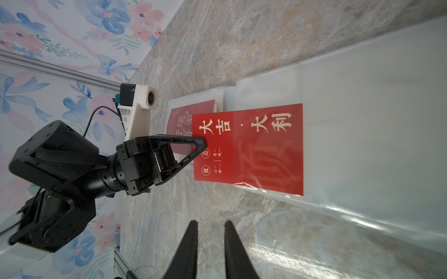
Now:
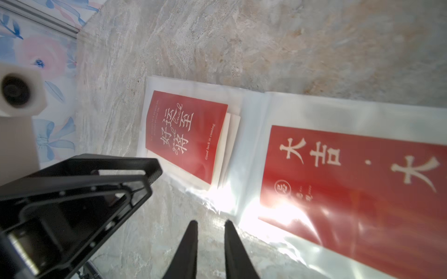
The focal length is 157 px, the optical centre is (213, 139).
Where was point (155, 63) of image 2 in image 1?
[172, 91]
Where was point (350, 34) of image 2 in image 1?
[283, 32]
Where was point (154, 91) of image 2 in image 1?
[172, 109]
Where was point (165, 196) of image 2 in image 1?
[184, 187]
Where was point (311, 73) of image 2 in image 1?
[265, 63]
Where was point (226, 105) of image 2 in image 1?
[214, 100]
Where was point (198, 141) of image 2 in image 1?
hidden
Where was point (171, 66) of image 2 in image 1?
[182, 89]
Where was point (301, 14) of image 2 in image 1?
[254, 30]
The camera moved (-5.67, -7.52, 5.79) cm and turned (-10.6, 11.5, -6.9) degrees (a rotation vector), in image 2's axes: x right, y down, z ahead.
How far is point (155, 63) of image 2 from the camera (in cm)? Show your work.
Same point in image 1: (172, 91)
Lens distortion: small, but non-square pixels can throw off triangulation
Depth ≈ 30.9 cm
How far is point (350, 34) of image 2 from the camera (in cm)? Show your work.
Same point in image 1: (283, 32)
Lens distortion: small, but non-square pixels can throw off triangulation
Depth ≈ 14.6 cm
